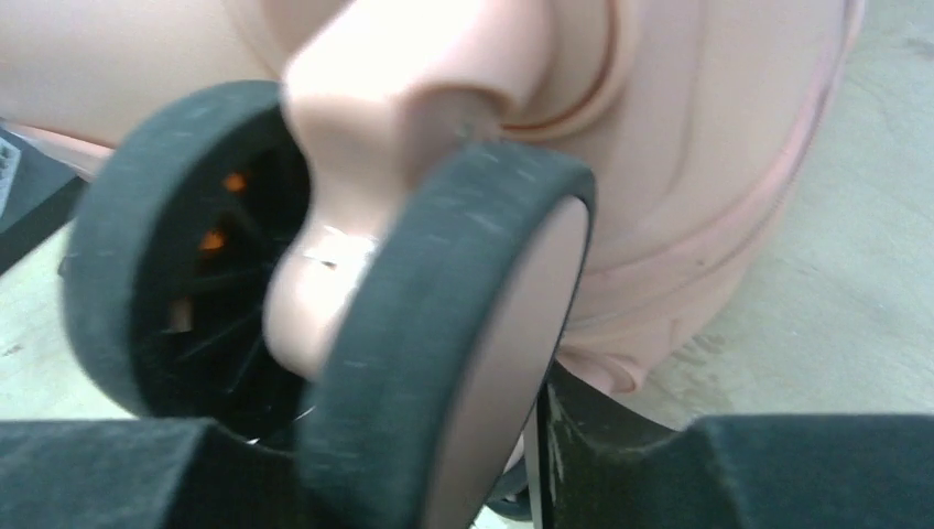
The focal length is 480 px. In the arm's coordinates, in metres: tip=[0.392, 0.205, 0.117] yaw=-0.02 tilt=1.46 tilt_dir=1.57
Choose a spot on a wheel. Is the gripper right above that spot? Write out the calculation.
Wheel: pixel (423, 393)
Where the gripper would land: (522, 447)
Gap right in the picture: about 0.017 m (measured in the arm's xy plane; from this camera angle, the point appears left of the landing spot)
Gap up in the picture: about -0.048 m (measured in the arm's xy plane; from this camera angle, the point appears above the landing spot)
Picture right, in the arm's axes = (cos(yaw), sin(yaw)) = (cos(-0.02), sin(-0.02)) = (1.000, -0.020)
Picture up, in the arm's axes = (-sin(yaw), cos(yaw)) = (0.020, 1.000)
Move = gap right * picture right + gap up * picture up = 0.017 * (1.000, -0.020) + (-0.048) * (0.020, 1.000) = (0.016, -0.048) m
Target = tip + move = (0.392, 0.205) + (0.016, -0.048) = (0.408, 0.157) m
Length of the move = sqrt(0.016^2 + (-0.048)^2) = 0.051 m
Lined up (within 0.02 m)? 0.051 >= 0.02, so no
